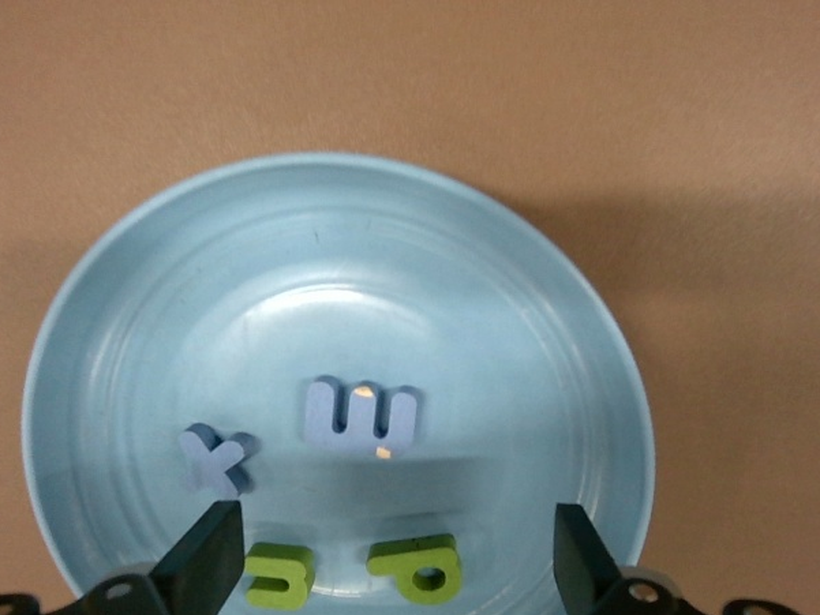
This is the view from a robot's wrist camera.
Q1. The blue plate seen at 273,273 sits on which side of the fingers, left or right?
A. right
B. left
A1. B

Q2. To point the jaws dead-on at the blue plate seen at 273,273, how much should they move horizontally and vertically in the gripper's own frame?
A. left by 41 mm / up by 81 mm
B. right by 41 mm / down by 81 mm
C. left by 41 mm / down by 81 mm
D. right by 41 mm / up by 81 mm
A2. A

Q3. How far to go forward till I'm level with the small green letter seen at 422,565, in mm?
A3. 19 mm

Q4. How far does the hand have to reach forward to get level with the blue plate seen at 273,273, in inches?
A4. 0.6 in

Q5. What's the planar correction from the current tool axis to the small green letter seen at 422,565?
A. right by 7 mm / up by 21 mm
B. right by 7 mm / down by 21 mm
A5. B

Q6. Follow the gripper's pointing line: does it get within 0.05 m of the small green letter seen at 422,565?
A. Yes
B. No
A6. A

